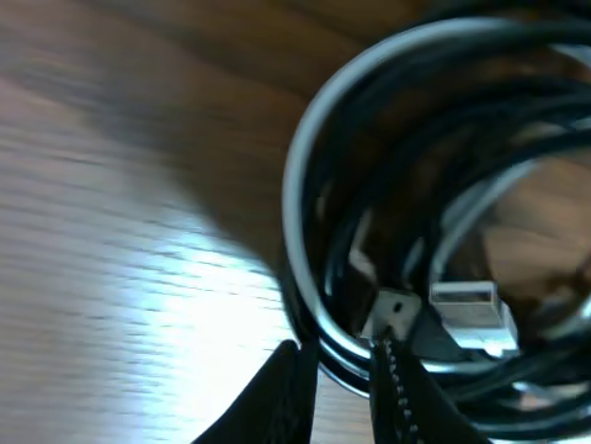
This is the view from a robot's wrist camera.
Q: Could you estimate how far the silver USB plug located at (474,310) is from the camera? No need to be exact.
A: 0.10 m.
Q: right of the claw: the silver USB plug located at (474,310)? (yes/no)
A: Yes.
Q: If I want the jaws centered on the silver USB plug located at (474,310) vertically in the wrist view, how far up or down do I go? No need to be exact.
A: Up by 0.01 m.
